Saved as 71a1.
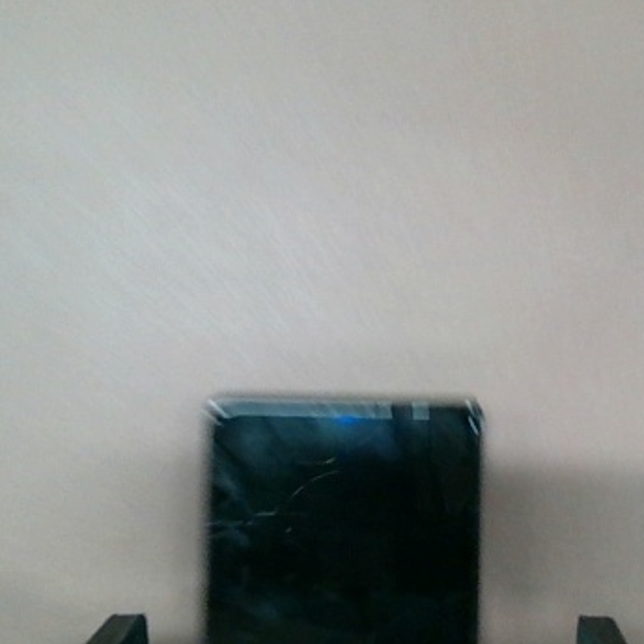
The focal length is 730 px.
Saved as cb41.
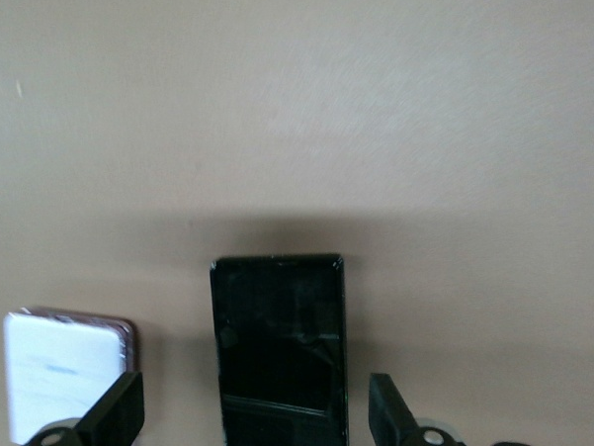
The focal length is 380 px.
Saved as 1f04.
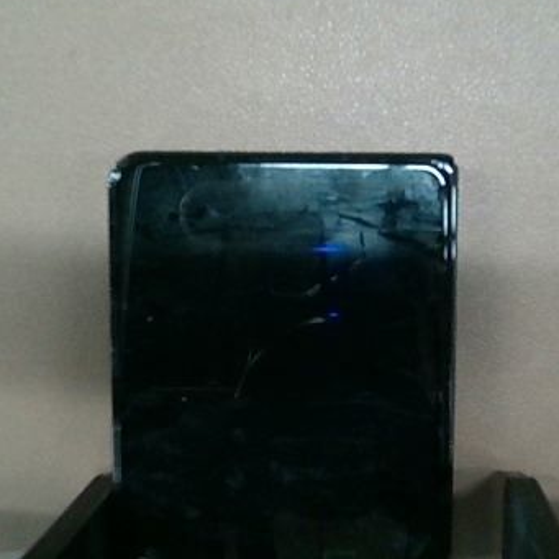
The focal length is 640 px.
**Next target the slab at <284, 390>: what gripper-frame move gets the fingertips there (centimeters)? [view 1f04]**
left: 0.4, up: 3.9, back: 3.9

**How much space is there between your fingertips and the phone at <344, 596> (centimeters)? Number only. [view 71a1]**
1.8

